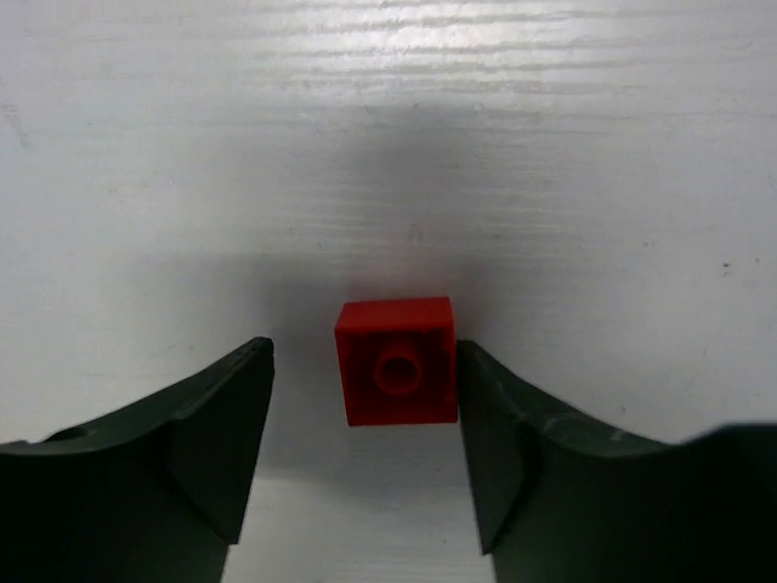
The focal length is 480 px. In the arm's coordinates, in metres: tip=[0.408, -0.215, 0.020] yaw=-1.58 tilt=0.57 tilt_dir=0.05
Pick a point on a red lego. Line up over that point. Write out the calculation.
Red lego: pixel (395, 343)
Where the gripper would land: (362, 349)
Error right in the picture ~ 0.010 m
Error up in the picture ~ 0.010 m
Picture right, in the arm's axes = (cos(yaw), sin(yaw)) = (cos(-1.58), sin(-1.58)) = (-0.009, -1.000)
Picture up, in the arm's axes = (-sin(yaw), cos(yaw)) = (1.000, -0.009)
Move = error right * picture right + error up * picture up = 0.010 * (-0.009, -1.000) + 0.010 * (1.000, -0.009) = (0.010, -0.010) m
Goal = tip + move = (0.408, -0.215) + (0.010, -0.010) = (0.418, -0.225) m
Distance to move = sqrt(0.010**2 + (-0.010)**2) = 0.014 m
Lined up before the move (within 0.02 m)? 0.014 < 0.02, so yes
